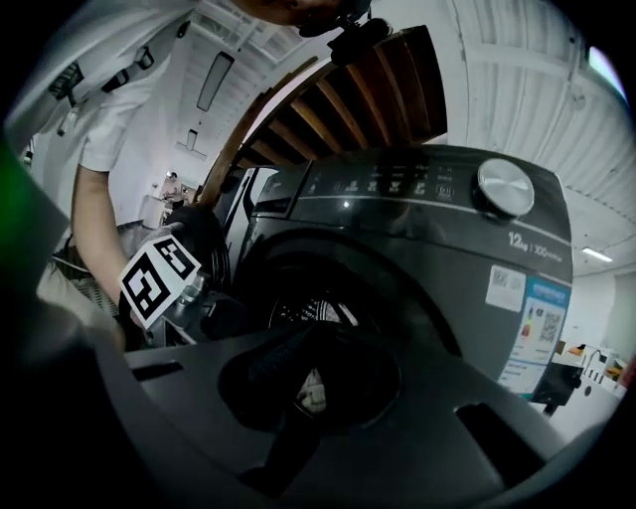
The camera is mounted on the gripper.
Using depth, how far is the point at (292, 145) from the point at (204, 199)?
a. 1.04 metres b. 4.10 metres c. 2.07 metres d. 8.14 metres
a
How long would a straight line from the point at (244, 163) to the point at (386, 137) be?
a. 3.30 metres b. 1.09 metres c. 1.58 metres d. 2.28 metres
c
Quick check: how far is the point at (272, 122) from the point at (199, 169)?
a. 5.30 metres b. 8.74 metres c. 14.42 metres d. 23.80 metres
a
